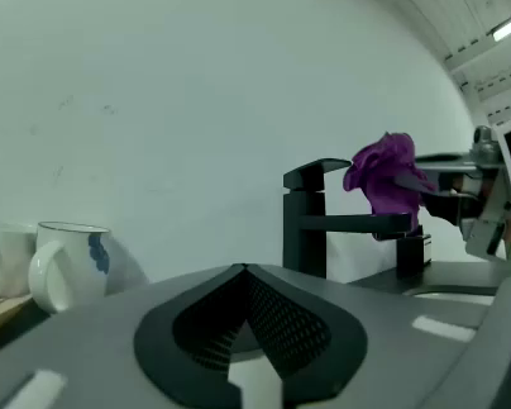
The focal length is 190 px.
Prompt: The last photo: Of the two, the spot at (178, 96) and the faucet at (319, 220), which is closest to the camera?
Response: The faucet at (319, 220) is closest.

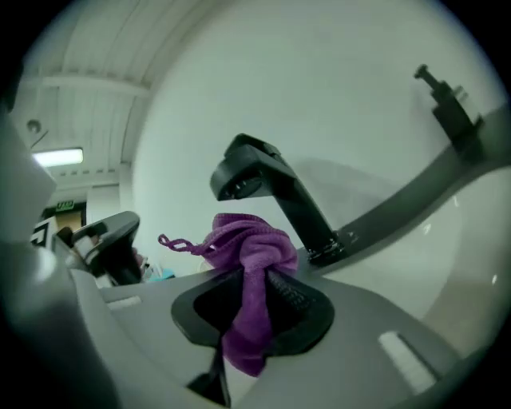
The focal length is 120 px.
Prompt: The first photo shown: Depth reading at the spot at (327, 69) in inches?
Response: Looks like 14.4 inches.

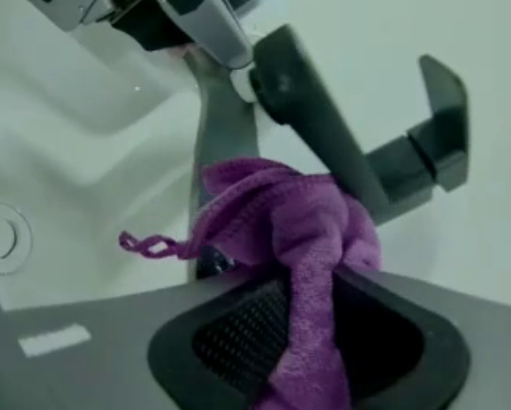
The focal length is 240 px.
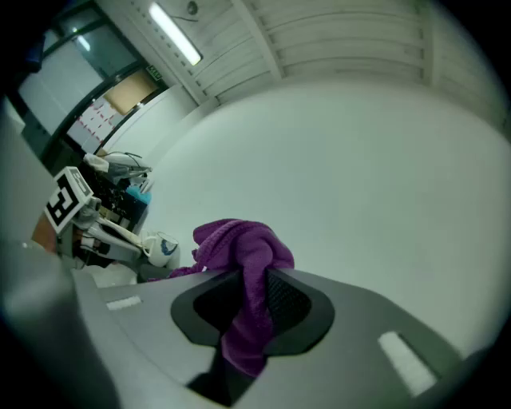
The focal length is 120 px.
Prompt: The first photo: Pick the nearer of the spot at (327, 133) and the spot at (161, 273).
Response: The closer one is the spot at (161, 273).

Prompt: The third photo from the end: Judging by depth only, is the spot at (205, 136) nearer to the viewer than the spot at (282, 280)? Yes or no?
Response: No.

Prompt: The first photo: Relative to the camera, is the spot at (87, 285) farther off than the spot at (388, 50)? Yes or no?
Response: No.

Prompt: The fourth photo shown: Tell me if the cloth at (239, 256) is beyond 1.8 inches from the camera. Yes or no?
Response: Yes.

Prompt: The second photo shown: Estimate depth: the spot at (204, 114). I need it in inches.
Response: Close to 13.0 inches.

